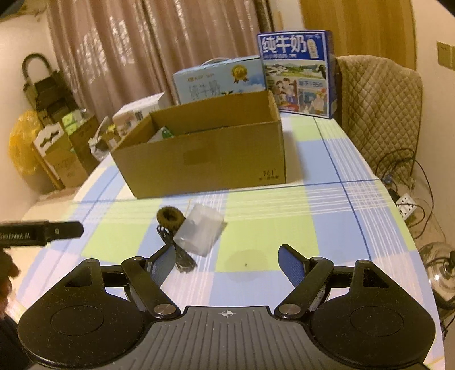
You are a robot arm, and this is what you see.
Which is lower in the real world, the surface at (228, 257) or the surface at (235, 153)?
The surface at (228, 257)
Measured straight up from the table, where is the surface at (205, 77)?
Approx. 172 mm
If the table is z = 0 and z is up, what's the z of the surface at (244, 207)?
Approx. 0 mm
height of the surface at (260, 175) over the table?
Approx. 26 mm
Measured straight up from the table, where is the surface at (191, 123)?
Approx. 71 mm
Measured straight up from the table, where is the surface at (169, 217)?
Approx. 28 mm
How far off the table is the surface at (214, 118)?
Approx. 75 mm
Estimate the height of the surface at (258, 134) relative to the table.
Approx. 111 mm
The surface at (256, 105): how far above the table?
Approx. 93 mm
